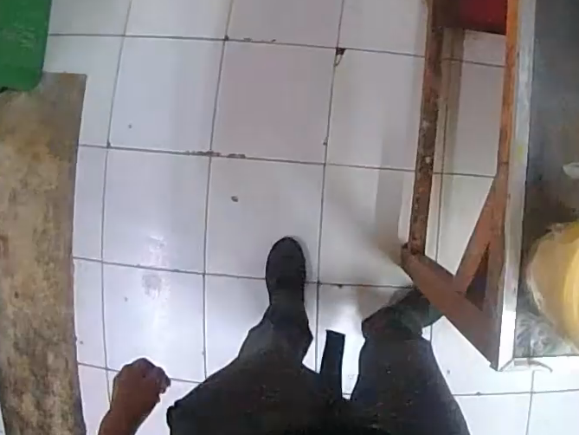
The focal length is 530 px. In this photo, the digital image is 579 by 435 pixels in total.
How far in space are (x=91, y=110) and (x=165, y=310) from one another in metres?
0.571

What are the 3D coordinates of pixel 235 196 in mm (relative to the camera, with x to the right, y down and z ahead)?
(-144, -53, 1393)

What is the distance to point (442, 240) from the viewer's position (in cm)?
132.5

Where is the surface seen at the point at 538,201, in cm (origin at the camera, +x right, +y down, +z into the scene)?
(27.3, -1.6, 54.3)

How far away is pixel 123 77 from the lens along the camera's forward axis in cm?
139.7

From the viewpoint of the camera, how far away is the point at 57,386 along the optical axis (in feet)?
4.690

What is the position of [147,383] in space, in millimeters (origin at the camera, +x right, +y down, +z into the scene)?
(-204, 220, 683)

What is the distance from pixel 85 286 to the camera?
143.5cm

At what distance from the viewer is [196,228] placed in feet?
4.542

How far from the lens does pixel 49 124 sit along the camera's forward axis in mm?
1423

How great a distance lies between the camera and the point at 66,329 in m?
1.427

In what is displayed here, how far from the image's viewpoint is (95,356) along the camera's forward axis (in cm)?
141.8

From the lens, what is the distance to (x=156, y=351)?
140.6 cm

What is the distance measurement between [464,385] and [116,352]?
96.6cm
